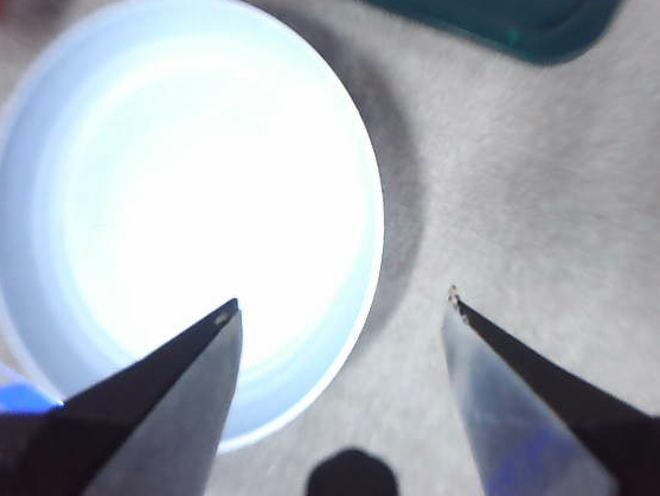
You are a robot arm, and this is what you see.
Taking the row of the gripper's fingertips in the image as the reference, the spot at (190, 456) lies below it.
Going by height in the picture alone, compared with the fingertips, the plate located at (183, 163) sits higher.
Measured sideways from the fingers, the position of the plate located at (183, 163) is 7.8 centimetres left.
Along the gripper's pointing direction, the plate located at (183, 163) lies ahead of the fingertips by 13.6 centimetres.
